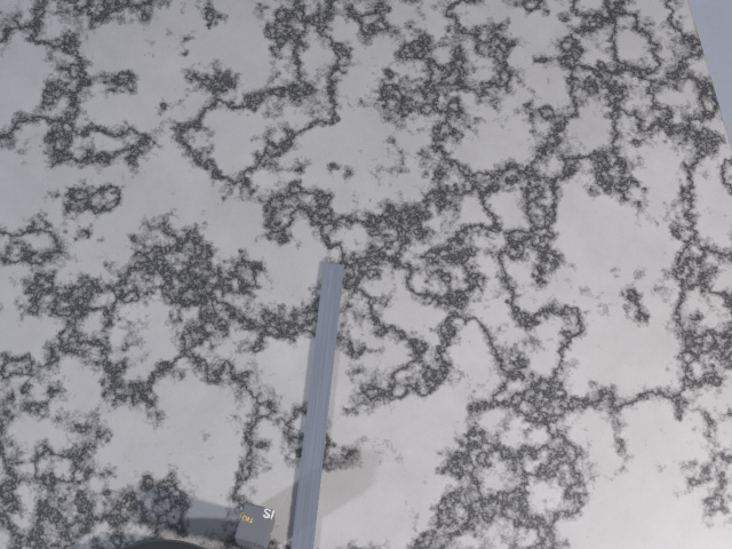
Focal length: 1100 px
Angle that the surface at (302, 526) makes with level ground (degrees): 0 degrees
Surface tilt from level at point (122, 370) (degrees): 0 degrees
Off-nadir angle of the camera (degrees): 19 degrees
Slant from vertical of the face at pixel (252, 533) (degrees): 89 degrees
